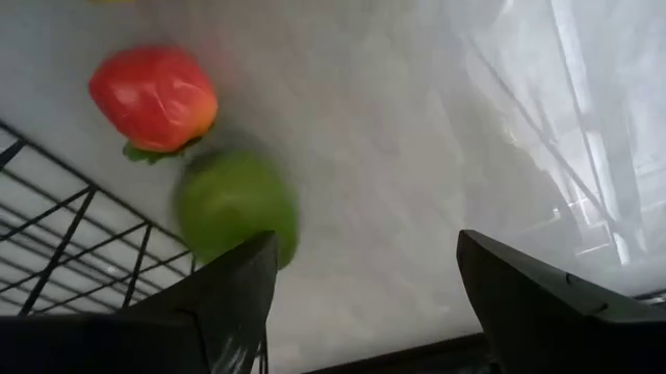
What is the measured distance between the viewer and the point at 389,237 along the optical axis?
0.185 m

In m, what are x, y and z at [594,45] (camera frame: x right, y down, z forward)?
(0.086, -0.048, 0.112)

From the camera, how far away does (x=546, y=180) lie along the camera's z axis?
15.5 cm

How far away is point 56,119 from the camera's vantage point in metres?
0.130

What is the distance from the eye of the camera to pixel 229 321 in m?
0.073

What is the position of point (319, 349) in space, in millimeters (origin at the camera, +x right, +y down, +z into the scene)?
(-16, 142, 300)

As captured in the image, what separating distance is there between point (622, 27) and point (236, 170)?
0.139 metres

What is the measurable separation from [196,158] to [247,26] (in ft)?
0.204

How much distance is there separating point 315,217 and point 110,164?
95mm

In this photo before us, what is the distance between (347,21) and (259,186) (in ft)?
0.215

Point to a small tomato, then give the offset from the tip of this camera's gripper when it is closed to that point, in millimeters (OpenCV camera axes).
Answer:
[154, 96], offset (-60, -44, -18)

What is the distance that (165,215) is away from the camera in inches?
6.71

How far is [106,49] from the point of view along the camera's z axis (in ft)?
0.365

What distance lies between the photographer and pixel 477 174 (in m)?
0.152

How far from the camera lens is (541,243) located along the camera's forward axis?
0.623 ft

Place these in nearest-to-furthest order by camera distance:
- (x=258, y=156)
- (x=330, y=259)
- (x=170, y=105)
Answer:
(x=170, y=105) < (x=258, y=156) < (x=330, y=259)

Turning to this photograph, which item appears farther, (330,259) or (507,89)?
(330,259)

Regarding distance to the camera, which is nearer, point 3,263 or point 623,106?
point 623,106
